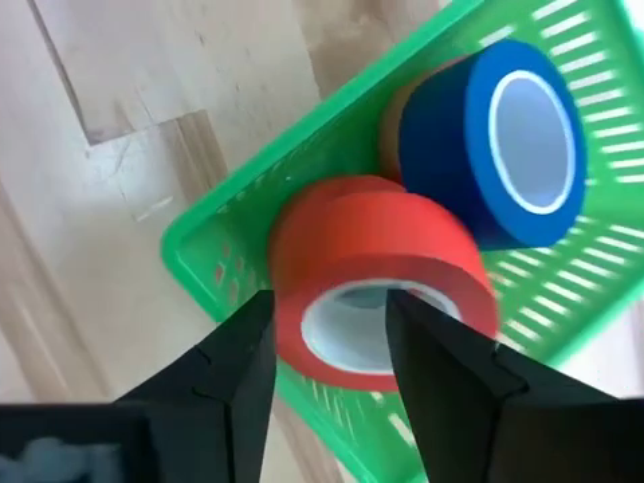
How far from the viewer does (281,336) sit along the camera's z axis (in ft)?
0.379

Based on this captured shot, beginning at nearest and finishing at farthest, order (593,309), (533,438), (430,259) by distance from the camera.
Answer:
(533,438)
(430,259)
(593,309)

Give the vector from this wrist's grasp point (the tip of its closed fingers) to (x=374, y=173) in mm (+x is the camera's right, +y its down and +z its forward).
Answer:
(16, -45, 63)

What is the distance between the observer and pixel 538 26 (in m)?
0.182

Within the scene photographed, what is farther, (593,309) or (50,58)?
(593,309)

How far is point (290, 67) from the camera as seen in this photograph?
0.164 metres

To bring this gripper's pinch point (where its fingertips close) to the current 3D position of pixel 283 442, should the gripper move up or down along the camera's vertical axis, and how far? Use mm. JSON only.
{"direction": "down", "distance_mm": 68}

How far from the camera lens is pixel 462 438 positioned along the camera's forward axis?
76 millimetres

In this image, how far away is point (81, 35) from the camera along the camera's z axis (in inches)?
5.70

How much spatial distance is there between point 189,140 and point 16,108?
5.8 centimetres

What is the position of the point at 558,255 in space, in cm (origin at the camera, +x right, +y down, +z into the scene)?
(10.3, 0.6, 19.5)

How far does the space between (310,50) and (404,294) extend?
0.344 ft

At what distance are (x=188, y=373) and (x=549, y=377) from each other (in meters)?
0.055

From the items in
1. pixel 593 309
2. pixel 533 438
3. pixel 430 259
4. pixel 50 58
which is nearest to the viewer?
pixel 533 438

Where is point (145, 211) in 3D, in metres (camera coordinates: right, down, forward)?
(-0.065, -0.011, 0.159)

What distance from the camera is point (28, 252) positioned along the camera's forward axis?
151mm

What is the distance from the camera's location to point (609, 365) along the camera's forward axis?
22.4cm

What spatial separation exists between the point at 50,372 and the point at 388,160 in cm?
15.0

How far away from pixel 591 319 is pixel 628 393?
0.271 feet

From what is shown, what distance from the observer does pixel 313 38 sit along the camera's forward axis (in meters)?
0.164

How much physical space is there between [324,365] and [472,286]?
4.5 centimetres

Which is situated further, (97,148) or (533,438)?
(97,148)

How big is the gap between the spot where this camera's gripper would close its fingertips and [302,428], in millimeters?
101

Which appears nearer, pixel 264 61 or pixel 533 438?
pixel 533 438

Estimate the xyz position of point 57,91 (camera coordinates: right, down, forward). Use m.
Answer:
(-0.092, -0.052, 0.146)

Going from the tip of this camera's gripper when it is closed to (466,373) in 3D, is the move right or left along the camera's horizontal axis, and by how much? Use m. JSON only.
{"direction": "right", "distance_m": 0.019}

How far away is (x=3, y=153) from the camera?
0.473 ft
